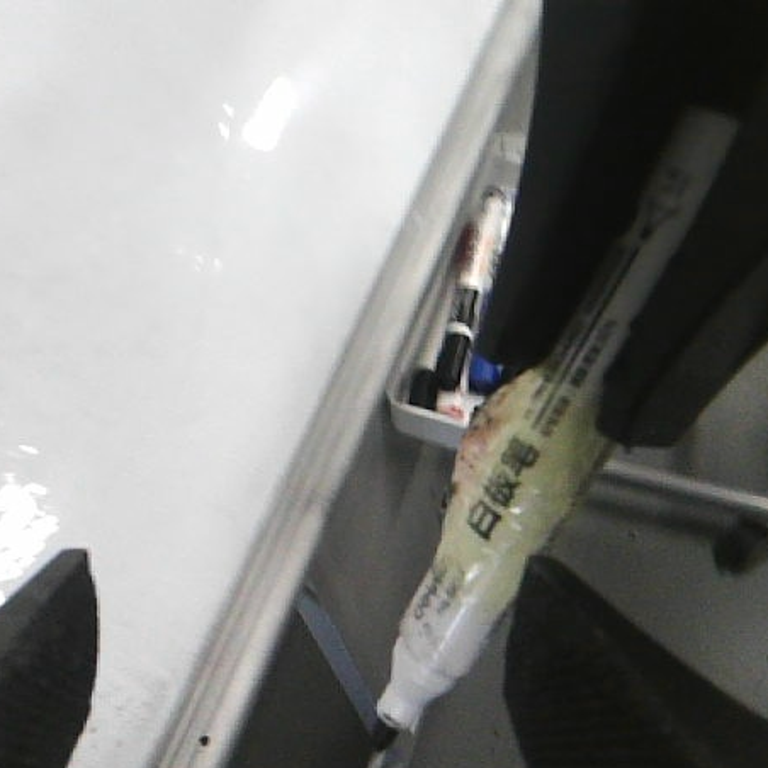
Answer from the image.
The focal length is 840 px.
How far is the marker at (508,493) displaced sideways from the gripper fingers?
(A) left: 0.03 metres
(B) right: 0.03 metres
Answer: (B) right: 0.03 metres
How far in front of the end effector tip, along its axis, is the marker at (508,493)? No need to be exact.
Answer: 0.02 metres
